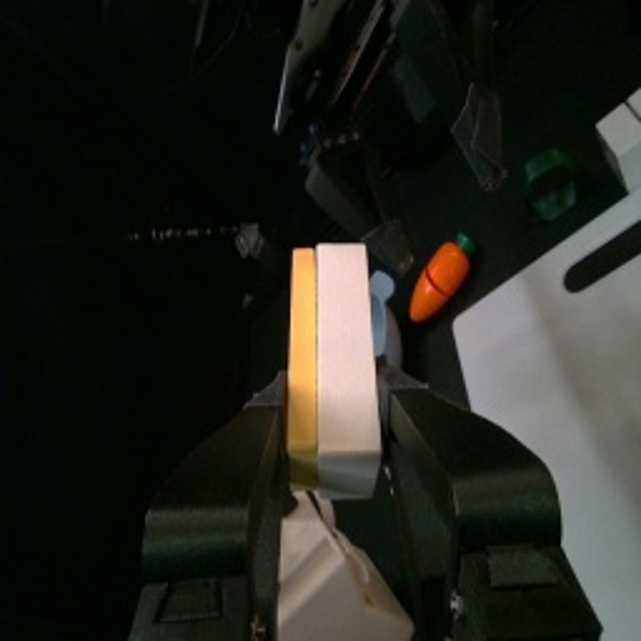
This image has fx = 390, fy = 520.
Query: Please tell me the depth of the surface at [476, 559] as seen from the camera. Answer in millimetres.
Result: 71
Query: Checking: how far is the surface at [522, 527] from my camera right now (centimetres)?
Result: 7.2
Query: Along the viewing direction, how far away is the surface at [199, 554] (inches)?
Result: 2.7
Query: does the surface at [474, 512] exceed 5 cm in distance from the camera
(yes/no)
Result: yes
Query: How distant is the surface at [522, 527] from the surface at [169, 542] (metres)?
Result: 0.064
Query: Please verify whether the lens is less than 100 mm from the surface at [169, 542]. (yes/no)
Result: yes
